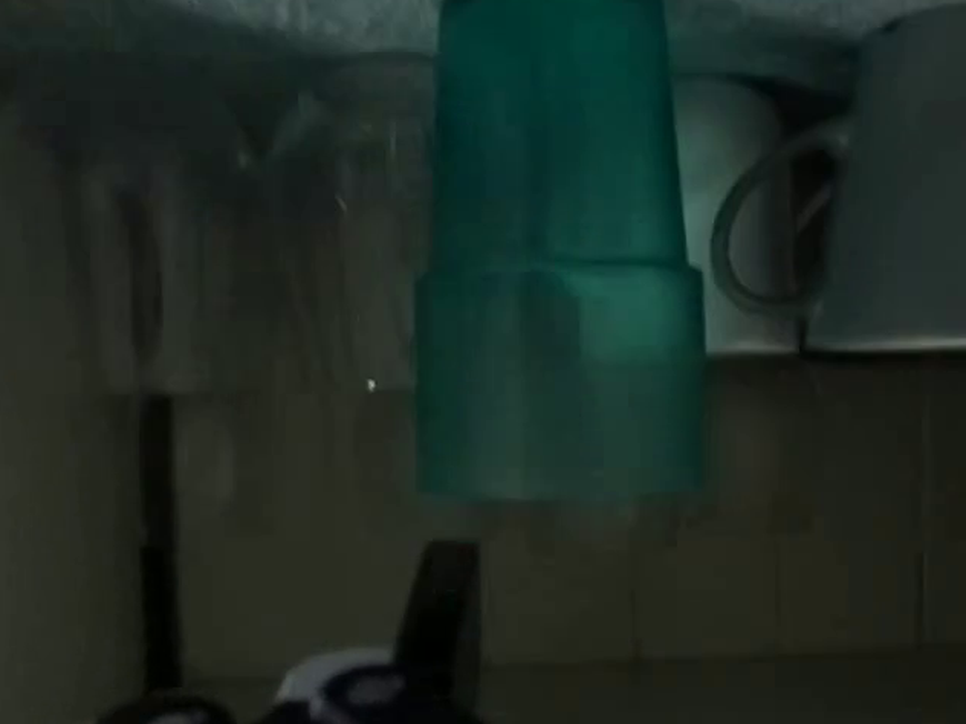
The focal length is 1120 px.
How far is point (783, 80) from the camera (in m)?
0.40
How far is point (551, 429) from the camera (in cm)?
29.1
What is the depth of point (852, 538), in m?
0.62
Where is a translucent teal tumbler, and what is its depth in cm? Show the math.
Position in the image: (558, 304)
Edge pixels: (434, 236), (682, 231)
Apparent size = √((682 − 434)² + (236 − 231)²) = 248 px
Physical size ≈ 6.8 cm
Distance from the camera = focal length × physical size / apparent size = 1120 × 6.8 / 248 = 30.7 cm
